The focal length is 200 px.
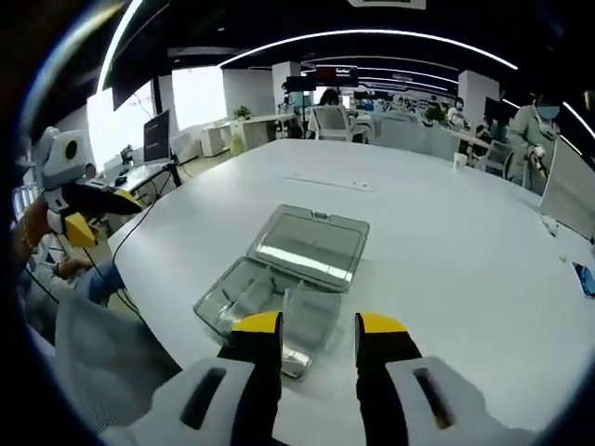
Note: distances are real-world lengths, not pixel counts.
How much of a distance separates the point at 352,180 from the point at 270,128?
14.377ft

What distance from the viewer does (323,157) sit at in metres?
0.84

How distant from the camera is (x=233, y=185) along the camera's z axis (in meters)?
0.64

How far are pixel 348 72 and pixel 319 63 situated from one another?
411.7 centimetres

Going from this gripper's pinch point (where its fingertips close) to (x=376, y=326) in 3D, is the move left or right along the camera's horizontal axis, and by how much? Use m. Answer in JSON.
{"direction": "right", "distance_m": 0.020}

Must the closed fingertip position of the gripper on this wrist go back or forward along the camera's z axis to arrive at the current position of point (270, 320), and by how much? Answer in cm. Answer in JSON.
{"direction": "back", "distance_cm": 3.5}

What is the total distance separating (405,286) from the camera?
275mm

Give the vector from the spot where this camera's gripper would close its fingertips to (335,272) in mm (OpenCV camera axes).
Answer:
(19, 7, 127)

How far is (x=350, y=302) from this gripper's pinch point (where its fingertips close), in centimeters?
15.4

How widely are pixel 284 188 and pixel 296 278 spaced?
38.3 cm

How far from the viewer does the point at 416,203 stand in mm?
480

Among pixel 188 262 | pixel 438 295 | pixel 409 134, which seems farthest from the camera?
pixel 409 134

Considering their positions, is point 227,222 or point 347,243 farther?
point 227,222

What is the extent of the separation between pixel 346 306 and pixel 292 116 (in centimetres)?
430.9

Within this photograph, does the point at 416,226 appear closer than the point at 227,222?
Yes

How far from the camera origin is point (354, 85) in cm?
234.8

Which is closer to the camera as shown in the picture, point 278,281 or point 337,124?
point 278,281

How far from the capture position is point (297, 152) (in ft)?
3.03

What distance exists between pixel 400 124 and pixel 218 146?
4.50 metres

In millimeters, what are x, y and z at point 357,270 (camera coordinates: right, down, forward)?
(74, 75, 313)

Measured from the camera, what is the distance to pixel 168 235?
41.6 cm

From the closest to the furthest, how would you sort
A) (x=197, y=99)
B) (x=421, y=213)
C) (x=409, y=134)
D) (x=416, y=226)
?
(x=416, y=226), (x=421, y=213), (x=409, y=134), (x=197, y=99)

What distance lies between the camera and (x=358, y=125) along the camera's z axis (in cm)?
235.5

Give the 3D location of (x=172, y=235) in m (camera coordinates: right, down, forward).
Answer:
(-0.365, 0.026, 0.415)

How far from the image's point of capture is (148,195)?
1410 millimetres

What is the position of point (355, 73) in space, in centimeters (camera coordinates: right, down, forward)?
(63.4, -225.0, 220.8)

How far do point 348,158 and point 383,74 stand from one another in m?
6.31
